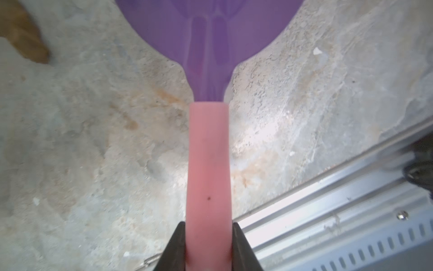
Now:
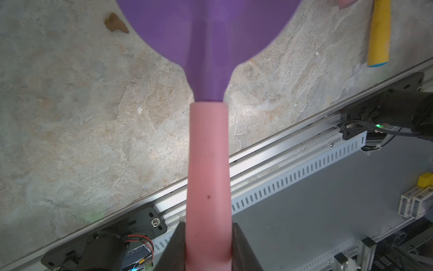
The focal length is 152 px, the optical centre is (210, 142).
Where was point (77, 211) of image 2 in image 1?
out of view
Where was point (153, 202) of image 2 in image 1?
out of view
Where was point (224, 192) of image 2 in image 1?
moved
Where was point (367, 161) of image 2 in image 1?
out of view
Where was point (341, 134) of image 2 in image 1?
[425, 192]
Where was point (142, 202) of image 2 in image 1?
out of view
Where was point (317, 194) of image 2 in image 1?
out of view
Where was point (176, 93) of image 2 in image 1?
[71, 173]
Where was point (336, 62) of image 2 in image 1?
[374, 55]
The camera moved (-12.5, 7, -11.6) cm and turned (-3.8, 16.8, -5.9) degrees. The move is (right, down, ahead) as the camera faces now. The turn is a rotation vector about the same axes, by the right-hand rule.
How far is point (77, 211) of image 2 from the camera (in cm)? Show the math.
In image 1: out of view, so can't triangulate
Estimated depth ~ 24.4 cm
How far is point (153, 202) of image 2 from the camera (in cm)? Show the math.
In image 1: out of view, so can't triangulate
Estimated depth ~ 27.3 cm
